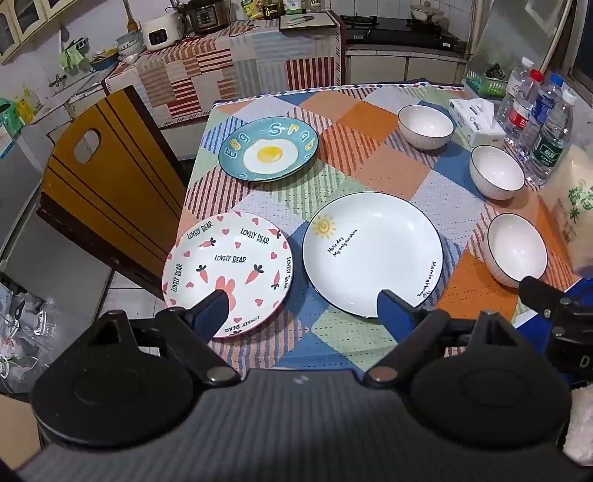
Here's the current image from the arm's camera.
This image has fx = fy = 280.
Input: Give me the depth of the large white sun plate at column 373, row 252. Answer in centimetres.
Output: 39 centimetres
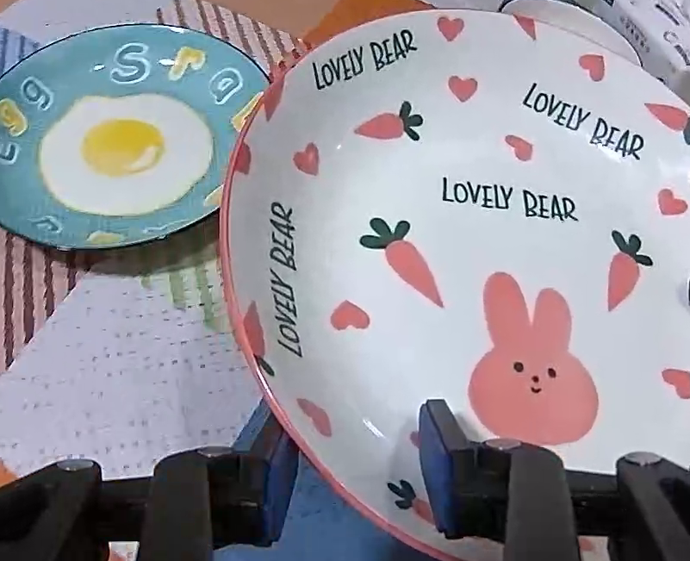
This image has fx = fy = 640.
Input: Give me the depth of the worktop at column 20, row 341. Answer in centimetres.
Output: 30 centimetres
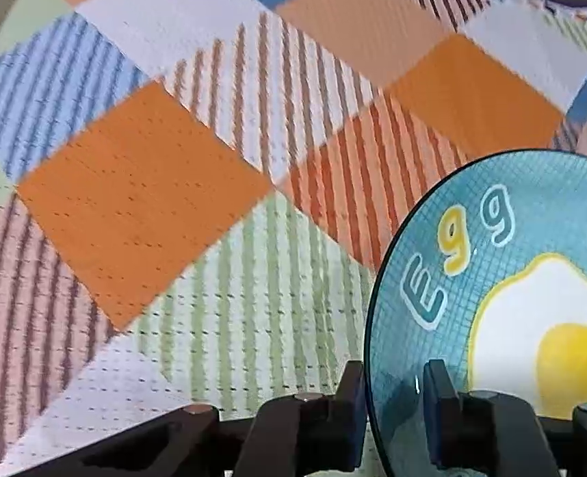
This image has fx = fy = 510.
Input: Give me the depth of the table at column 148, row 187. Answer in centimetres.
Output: 29 centimetres
